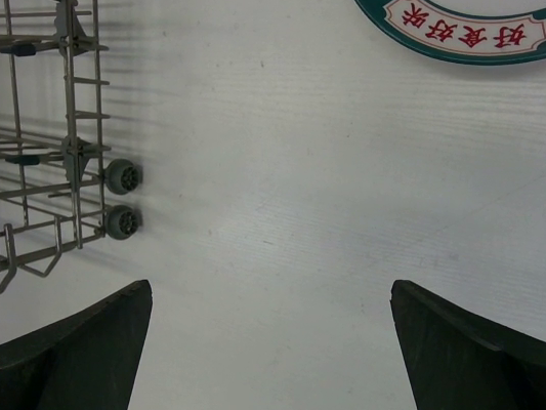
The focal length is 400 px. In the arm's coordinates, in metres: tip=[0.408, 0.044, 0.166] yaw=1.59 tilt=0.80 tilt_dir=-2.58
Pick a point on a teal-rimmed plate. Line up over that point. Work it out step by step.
Teal-rimmed plate: pixel (464, 30)
Going straight down, the gripper lands at: (382, 218)
Offset right in the image ≈ 0.051 m
Offset up in the image ≈ 0.116 m
Image right, in the arm's axes = (cos(yaw), sin(yaw)) = (cos(1.59), sin(1.59)) = (-0.019, 1.000)
Image up, in the arm's axes = (-sin(yaw), cos(yaw)) = (-1.000, -0.019)
Move = offset right × image right + offset up × image up = 0.051 × (-0.019, 1.000) + 0.116 × (-1.000, -0.019) = (-0.117, 0.049) m
Goal = tip + move = (0.408, 0.044) + (-0.117, 0.049) = (0.291, 0.093) m
Distance to move = √((-0.117)² + 0.049²) = 0.127 m
Lined up before moving (within 0.02 m)? 0.127 ≥ 0.02, so no
